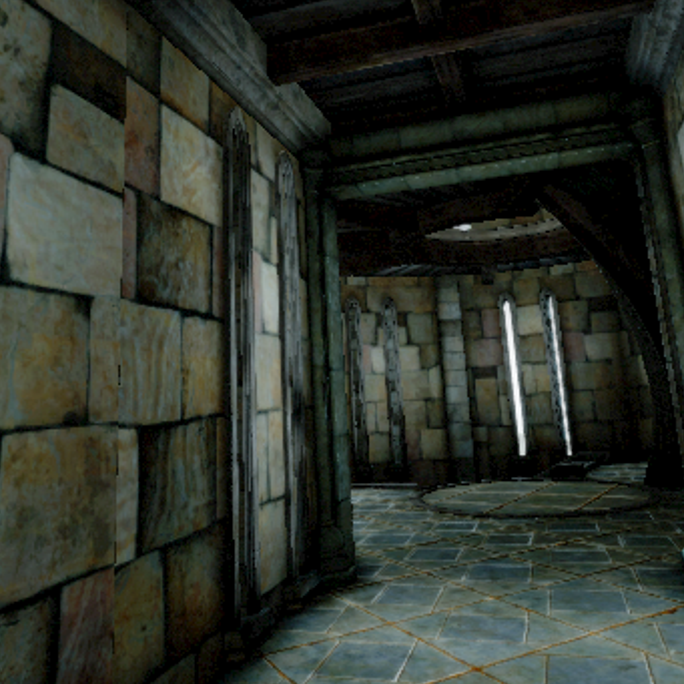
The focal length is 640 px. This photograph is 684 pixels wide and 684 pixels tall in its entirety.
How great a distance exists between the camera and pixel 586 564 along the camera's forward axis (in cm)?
601

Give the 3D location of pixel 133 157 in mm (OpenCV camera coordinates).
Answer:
(-1160, -1033, 3449)

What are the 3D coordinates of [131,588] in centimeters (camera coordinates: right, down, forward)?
(-103, 117, 332)

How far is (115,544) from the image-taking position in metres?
3.22

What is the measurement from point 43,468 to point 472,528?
5.96 metres

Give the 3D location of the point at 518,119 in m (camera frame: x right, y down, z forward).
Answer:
(1.64, -2.09, 5.74)

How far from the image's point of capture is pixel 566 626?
4.54 meters

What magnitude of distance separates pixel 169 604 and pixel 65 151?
94.6 inches

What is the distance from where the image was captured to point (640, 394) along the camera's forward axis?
13.4 metres

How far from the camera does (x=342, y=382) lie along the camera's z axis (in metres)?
6.46

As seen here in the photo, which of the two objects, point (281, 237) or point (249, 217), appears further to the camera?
point (281, 237)

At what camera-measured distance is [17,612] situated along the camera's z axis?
104 inches

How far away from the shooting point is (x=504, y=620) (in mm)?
4718

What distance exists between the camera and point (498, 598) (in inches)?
205

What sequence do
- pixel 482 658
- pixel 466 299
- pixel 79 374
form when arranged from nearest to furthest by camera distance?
1. pixel 79 374
2. pixel 482 658
3. pixel 466 299

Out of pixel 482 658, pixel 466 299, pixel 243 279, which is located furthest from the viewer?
pixel 466 299

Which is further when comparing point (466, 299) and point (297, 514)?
point (466, 299)

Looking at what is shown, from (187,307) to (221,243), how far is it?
0.68 metres

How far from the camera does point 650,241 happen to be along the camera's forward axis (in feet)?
18.3

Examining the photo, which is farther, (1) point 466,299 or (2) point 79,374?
(1) point 466,299

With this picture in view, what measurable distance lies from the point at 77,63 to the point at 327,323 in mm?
3646

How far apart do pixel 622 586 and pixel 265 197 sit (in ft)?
13.7

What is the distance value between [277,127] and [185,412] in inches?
110
